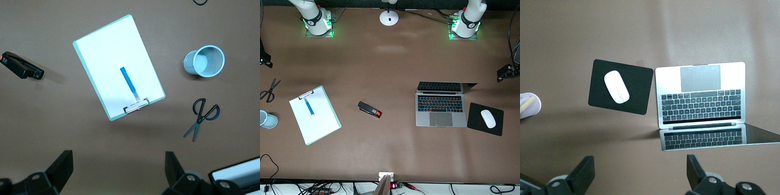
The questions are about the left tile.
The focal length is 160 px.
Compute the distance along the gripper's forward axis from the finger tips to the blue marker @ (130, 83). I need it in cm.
39.2 cm
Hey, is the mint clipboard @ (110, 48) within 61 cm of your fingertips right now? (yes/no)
yes
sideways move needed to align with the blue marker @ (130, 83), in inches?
right: 0.5 in
